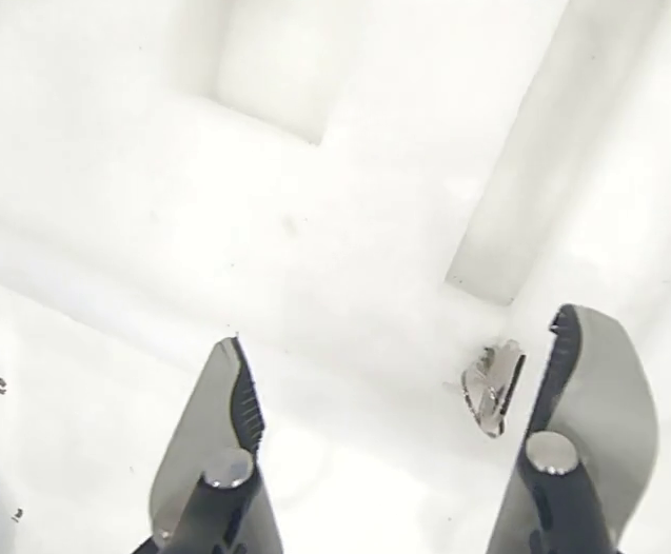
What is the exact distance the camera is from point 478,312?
151 millimetres

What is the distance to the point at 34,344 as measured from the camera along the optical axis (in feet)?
0.808

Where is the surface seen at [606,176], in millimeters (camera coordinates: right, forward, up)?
(73, 133, 29)

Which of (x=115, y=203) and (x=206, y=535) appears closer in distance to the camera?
(x=206, y=535)

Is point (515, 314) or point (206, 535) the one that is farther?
point (515, 314)

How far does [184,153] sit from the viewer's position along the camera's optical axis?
0.167 metres

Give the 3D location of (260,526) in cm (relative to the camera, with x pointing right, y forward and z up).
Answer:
(-1.3, 8.3, -4.2)

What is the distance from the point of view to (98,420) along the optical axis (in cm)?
24.7

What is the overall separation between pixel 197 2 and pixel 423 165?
81 mm

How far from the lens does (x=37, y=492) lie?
0.272 m

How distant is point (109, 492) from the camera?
0.257m

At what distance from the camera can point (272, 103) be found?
157mm

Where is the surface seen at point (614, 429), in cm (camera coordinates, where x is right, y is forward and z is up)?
(4.7, 7.8, -2.5)

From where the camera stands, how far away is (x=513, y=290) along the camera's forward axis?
0.481ft

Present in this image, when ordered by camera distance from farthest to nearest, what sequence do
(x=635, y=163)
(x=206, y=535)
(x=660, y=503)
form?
(x=660, y=503) → (x=635, y=163) → (x=206, y=535)

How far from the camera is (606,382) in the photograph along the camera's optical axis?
82 mm

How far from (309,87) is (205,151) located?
3.8 centimetres

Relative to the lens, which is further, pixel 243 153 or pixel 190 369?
pixel 190 369

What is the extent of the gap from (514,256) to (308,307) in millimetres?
66

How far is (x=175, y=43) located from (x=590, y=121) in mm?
122

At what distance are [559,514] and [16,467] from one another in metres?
0.295

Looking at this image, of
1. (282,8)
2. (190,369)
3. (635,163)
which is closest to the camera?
(635,163)

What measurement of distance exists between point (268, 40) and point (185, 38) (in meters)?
0.026
